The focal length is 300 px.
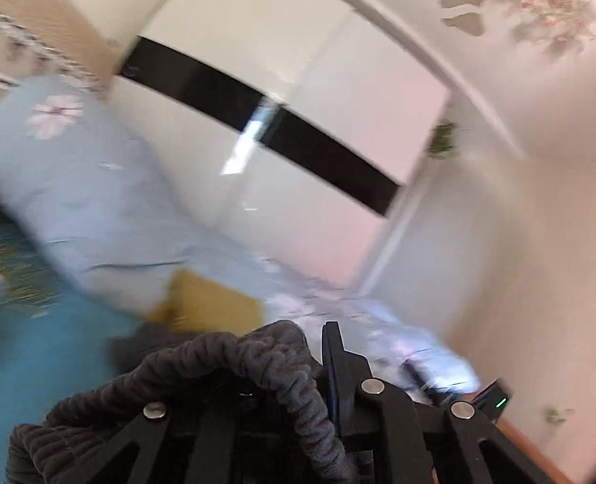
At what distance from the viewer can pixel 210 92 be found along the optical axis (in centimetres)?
148.8

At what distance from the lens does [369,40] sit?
1601 mm

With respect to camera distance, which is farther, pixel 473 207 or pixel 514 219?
pixel 473 207

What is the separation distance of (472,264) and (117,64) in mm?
3100

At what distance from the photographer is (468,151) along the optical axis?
8.767 ft

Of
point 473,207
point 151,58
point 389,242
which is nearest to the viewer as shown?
point 151,58

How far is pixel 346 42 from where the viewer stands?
1573 millimetres

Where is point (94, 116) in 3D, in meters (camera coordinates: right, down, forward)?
(-0.527, -0.331, 0.579)

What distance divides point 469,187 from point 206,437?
3267 mm

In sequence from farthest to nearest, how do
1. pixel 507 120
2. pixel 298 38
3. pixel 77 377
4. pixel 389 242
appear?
pixel 389 242 → pixel 507 120 → pixel 298 38 → pixel 77 377

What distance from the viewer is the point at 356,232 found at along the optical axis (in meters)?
2.086

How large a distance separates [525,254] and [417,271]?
1183 mm

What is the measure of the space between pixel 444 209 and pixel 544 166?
1229mm

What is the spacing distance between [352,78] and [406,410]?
1.978 m

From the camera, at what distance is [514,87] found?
159.8 centimetres

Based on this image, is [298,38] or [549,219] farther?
[549,219]

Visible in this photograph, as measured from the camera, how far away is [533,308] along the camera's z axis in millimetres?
1742

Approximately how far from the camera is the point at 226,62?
1440 mm

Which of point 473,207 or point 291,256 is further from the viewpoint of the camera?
point 473,207

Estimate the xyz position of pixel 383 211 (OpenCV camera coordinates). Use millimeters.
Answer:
(629, -224, 2109)

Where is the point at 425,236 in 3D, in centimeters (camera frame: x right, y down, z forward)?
(138.4, -6.3, 299.4)

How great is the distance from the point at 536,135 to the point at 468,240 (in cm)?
125.7

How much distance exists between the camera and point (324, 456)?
0.060 m
